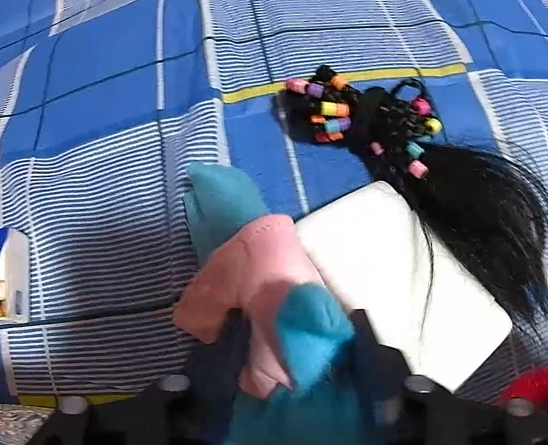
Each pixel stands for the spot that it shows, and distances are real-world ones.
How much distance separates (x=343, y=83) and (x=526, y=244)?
117mm

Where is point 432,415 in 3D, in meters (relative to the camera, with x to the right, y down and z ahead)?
(0.035, 0.043, 0.062)

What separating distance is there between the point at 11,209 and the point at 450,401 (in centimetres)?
24.6

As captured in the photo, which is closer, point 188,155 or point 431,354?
point 431,354

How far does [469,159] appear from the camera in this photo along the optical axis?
142 millimetres

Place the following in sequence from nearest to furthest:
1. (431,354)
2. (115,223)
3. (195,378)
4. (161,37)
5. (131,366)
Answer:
(195,378)
(431,354)
(131,366)
(115,223)
(161,37)

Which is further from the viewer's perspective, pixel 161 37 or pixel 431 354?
pixel 161 37

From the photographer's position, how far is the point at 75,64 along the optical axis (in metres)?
0.210

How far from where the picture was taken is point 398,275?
0.415ft

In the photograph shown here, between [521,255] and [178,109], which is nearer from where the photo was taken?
[521,255]

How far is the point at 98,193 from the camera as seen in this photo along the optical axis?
178 millimetres

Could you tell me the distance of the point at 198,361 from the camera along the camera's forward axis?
0.085 meters

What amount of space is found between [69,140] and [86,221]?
0.061 metres

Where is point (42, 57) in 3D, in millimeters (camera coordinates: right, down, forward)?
(-198, -138, 215)

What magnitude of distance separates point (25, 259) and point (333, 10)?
0.261 m

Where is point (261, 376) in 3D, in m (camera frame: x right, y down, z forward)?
(-0.004, 0.048, 0.099)

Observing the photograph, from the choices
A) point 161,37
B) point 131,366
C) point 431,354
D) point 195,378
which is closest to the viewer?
point 195,378

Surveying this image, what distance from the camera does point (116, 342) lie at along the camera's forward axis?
0.509ft

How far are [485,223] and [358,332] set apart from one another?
3.34 inches

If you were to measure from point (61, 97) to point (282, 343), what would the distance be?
227 mm

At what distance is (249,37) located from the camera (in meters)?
0.204

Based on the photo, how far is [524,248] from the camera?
126 millimetres

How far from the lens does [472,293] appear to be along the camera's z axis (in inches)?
5.09
